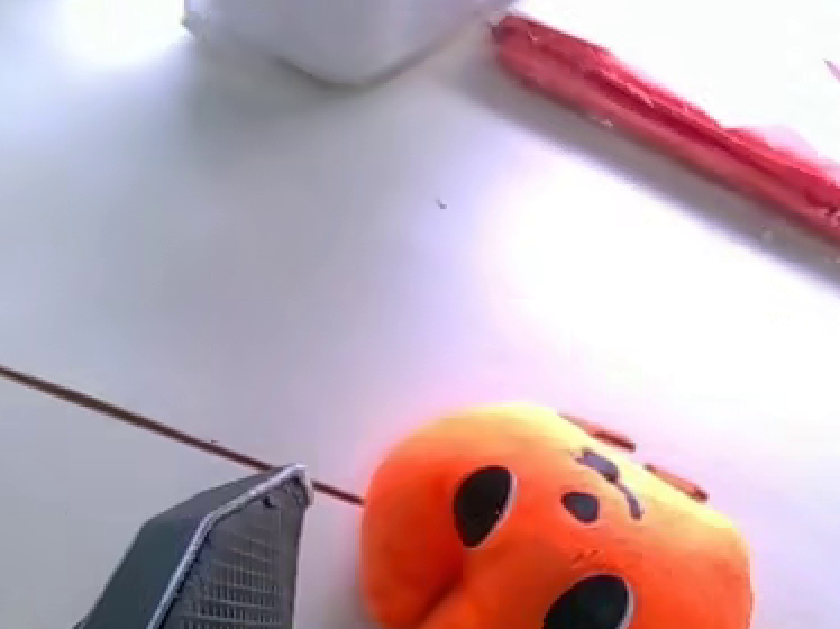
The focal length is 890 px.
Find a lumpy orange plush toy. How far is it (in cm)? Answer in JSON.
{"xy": [546, 569], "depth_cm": 17.4}
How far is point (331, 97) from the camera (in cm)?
32.9
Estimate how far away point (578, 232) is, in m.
0.320
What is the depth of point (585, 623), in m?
0.173
